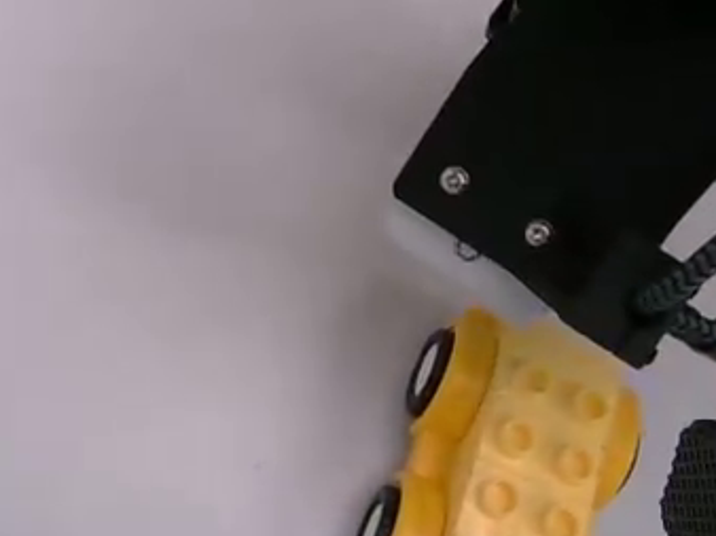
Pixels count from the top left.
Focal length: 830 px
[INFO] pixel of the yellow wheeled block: (524, 481)
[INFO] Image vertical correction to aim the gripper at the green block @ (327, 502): not visible
